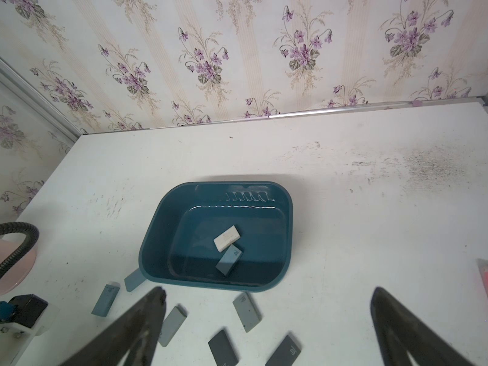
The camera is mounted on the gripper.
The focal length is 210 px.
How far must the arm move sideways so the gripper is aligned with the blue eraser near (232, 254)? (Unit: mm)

57 mm left

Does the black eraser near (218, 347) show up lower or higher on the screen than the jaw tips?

lower

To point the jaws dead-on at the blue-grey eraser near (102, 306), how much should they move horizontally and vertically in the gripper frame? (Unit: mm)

280 mm left and 249 mm down

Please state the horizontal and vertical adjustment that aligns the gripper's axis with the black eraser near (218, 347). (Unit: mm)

66 mm left and 239 mm down

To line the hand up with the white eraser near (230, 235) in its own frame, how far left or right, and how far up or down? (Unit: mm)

64 mm left and 162 mm down

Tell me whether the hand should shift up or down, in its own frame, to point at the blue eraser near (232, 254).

down

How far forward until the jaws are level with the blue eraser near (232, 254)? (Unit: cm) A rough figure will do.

20 cm

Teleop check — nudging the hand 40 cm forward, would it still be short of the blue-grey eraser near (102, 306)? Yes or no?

no

